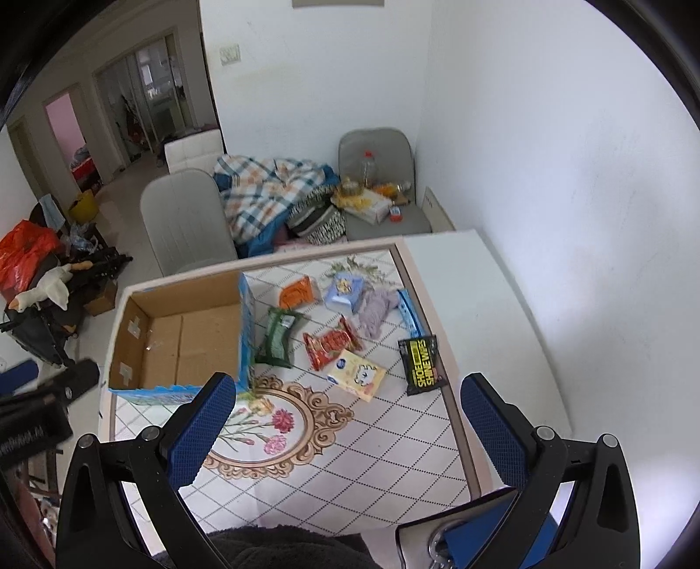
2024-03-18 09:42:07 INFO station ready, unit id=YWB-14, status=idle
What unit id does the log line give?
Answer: The unit id in the log line is YWB-14.
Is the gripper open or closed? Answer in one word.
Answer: Open
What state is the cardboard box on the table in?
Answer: Open and empty
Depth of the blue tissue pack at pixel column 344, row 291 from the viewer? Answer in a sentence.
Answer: The range from the camera to the blue tissue pack at pixel column 344, row 291 is 62.4 cm.
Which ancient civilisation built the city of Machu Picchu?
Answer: The Inca
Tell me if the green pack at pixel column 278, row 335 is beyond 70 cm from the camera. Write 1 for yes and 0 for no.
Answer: 0
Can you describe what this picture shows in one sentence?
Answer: A robot gripper is held over a table with a patterned cover, where an open cardboard box sits beside several small colourful packs, with chairs and a white wall behind.
